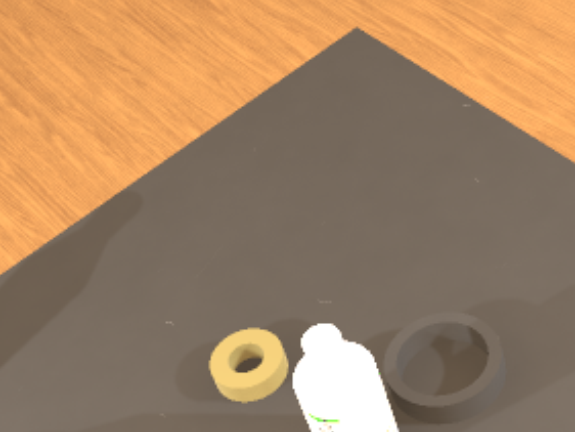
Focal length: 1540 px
> Tell me which of point [316, 308] and point [326, 365] sits nearer to the lens. Tell me briefly.
Point [326, 365].
> How far away does point [412, 154] sit from the point where this was shot? Roughly is fine. Tell me briefly.
Looks like 1.5 meters.
> is point [406, 392] closer than 0.8 meters to the camera
Return a boolean.
False
> what is distance between point [412, 154] and point [316, 308]
Roughly is fine. Tell me briefly.
Roughly 0.2 meters in a straight line.
